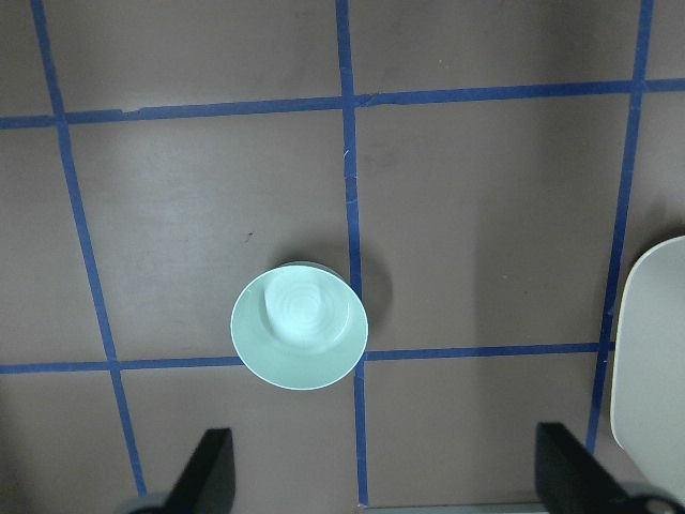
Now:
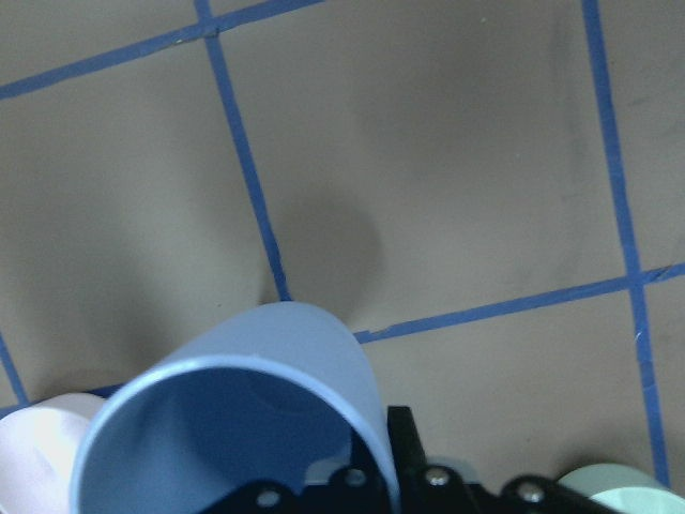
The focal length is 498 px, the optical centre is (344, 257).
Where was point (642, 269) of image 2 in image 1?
[355, 92]
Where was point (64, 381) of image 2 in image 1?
out of view
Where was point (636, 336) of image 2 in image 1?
[344, 153]
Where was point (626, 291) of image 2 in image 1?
[340, 111]
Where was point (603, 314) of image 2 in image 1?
[320, 128]
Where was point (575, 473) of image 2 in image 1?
[283, 265]
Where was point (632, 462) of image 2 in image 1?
[333, 266]
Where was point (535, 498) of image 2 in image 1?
on the gripper
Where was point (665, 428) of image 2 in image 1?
[362, 240]
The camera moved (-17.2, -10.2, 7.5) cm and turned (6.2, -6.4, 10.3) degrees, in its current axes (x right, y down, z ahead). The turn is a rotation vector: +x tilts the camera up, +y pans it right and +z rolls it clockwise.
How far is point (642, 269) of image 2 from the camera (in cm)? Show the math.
Same point in image 1: (355, 92)
Lens distortion: small
With the camera's turn undone = (355, 92) rotated by (-6.2, 6.4, -10.3) degrees = (385, 145)
Disparity in x = 385 - 642 = -257 px
Pixels from centre = 385 - 344 = 41 px
Depth = (focal length * move right - pixels from centre * move ahead) / disparity = (498 * (-17.2) - 41 * 7.5) / (-257) = (-8565.6 - 307.5) / (-257) = -8873.1 / (-257) = 34.5 cm
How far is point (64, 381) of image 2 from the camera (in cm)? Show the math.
Same point in image 1: out of view, so can't triangulate
Depth by eye ~ 40.3 cm
